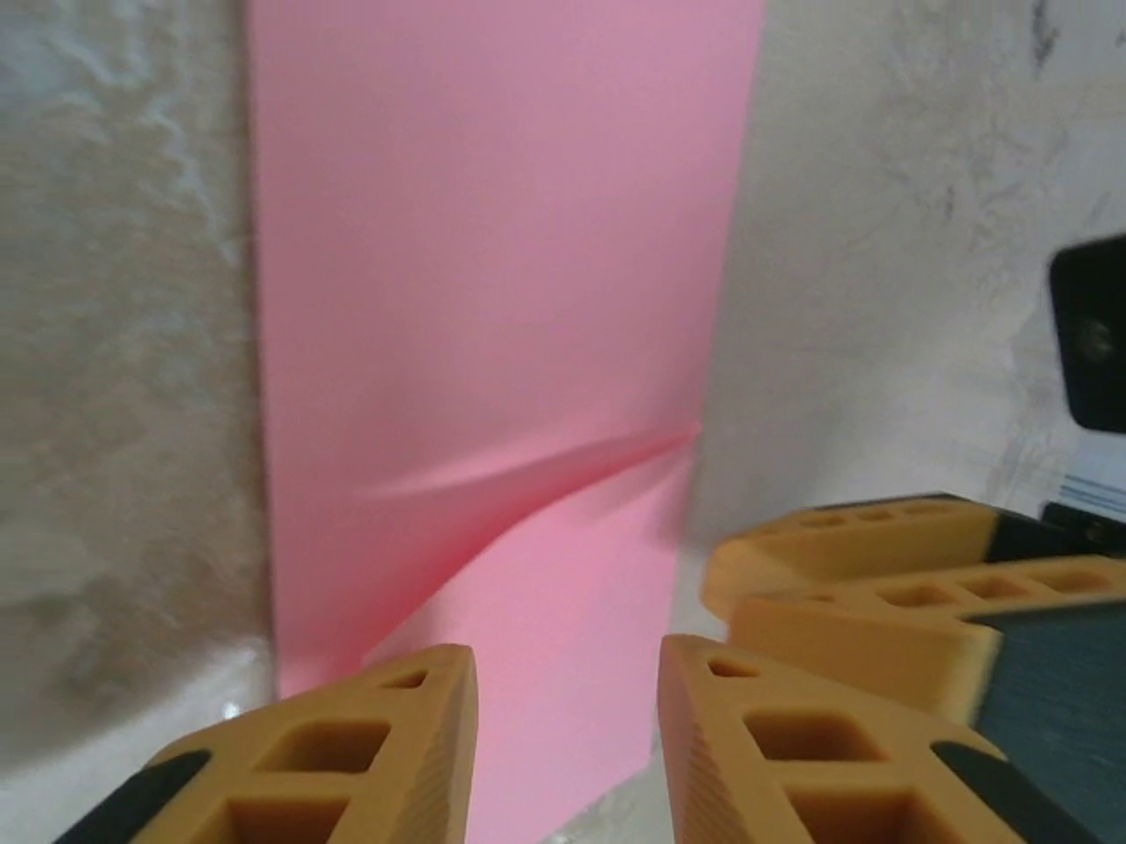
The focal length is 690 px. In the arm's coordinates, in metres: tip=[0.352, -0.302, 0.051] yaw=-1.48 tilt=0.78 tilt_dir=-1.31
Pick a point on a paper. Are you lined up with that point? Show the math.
Paper: pixel (493, 317)
Spot straight below the gripper: (431, 576)
Gap right in the image ≈ 0.013 m
Gap up in the image ≈ 0.043 m
Image right, in the arm's axes = (cos(yaw), sin(yaw)) = (cos(-1.48), sin(-1.48)) = (0.091, -0.996)
Image up, in the arm's axes = (-sin(yaw), cos(yaw)) = (0.996, 0.091)
Move = gap right × image right + gap up × image up = 0.013 × (0.091, -0.996) + 0.043 × (0.996, 0.091) = (0.044, -0.009) m
New position = tip + move = (0.352, -0.302) + (0.044, -0.009) = (0.396, -0.311) m
Length of the move = √(0.044² + (-0.009)²) = 0.045 m
Lined up (within 0.02 m)? 0.045 ≥ 0.02, so no
